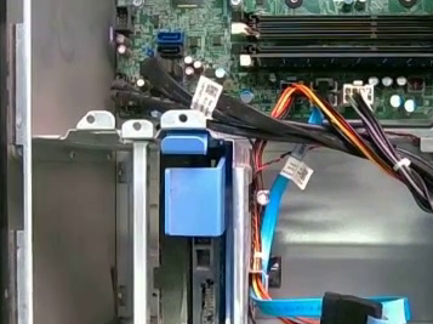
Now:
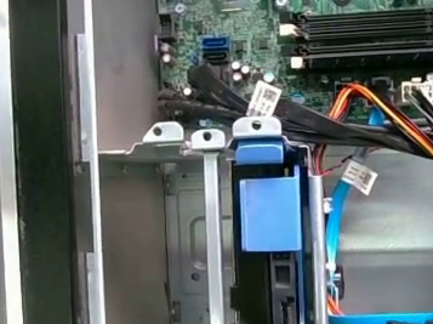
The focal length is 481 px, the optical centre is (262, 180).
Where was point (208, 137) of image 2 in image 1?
[137, 127]
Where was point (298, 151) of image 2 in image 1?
[225, 144]
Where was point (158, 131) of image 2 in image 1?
[91, 119]
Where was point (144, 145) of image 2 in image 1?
[79, 131]
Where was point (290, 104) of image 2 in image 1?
[231, 100]
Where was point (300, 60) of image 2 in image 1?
[248, 58]
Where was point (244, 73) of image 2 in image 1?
[196, 68]
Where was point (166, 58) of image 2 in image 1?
[121, 50]
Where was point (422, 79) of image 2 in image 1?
[364, 82]
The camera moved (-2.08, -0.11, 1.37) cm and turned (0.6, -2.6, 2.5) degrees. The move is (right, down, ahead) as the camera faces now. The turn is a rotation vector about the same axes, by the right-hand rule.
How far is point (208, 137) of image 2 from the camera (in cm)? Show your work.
Match in image 1: (137, 127)
Lens distortion: small
Without the rotation = (137, 127) rotated by (-0.6, 2.6, -2.5) degrees = (158, 138)
Shift in x = 158 - 208 = -50 px
Pixels from centre = 158 - 262 = -104 px
Depth = (focal length · move right - pixels from centre · move ahead) / shift = (481 · (-2.08) - (-104) · 1.37) / (-50) = (-1000.48 - (-142.48)) / (-50) = -858 / (-50) = 17.2 cm
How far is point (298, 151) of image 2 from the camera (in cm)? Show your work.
Match in image 1: (225, 144)
Lens distortion: small
Without the rotation = (225, 144) rotated by (-0.6, 2.6, -2.5) degrees = (245, 150)
Shift in x = 245 - 298 = -53 px
Pixels from centre = 245 - 262 = -17 px
Depth = (focal length · move right - pixels from centre · move ahead) / shift = (481 · (-2.08) - (-17) · 1.37) / (-53) = (-1000.48 - (-23.29)) / (-53) = -977.19 / (-53) = 18.4 cm
